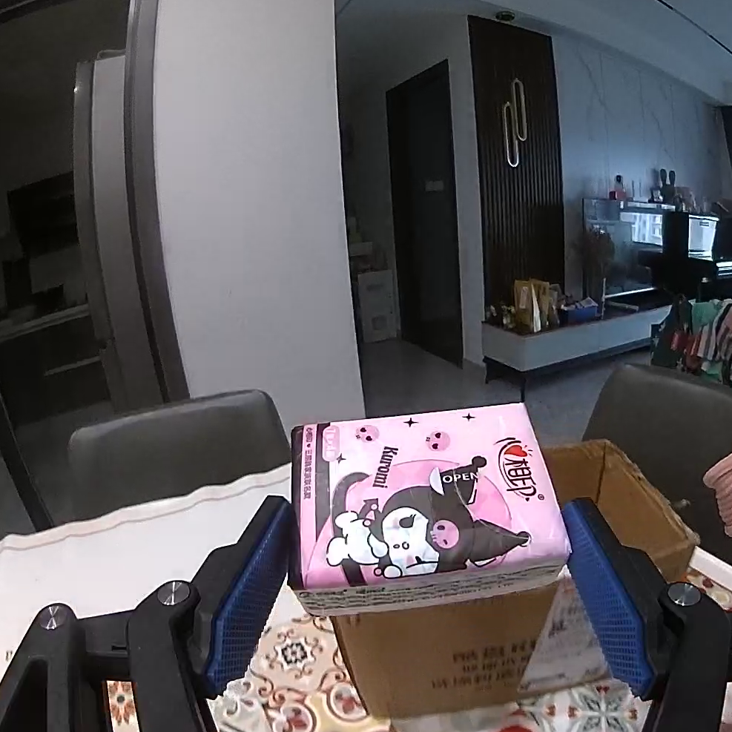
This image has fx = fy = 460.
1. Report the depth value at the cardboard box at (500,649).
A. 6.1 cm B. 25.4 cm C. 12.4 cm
B
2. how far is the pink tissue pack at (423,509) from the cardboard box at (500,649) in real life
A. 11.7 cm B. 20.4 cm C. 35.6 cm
B
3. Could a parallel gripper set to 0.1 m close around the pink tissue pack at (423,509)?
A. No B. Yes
B
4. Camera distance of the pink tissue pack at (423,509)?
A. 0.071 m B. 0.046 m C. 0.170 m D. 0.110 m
D
